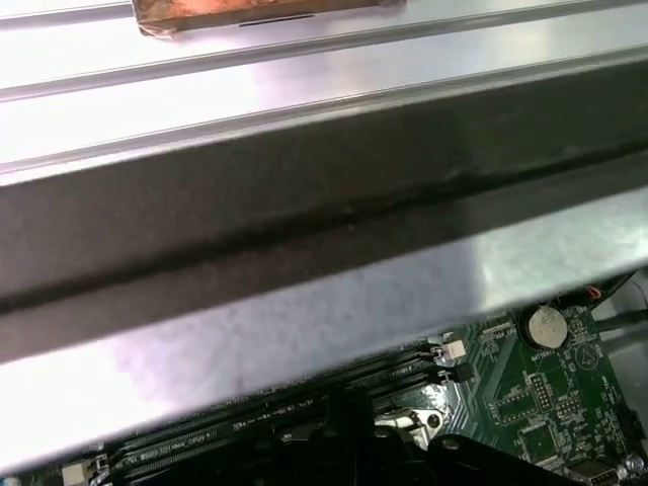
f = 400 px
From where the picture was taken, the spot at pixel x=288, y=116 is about 0.212 meters away.
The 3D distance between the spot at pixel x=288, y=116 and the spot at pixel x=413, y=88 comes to 0.074 meters.
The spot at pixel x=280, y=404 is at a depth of 0.168 meters.
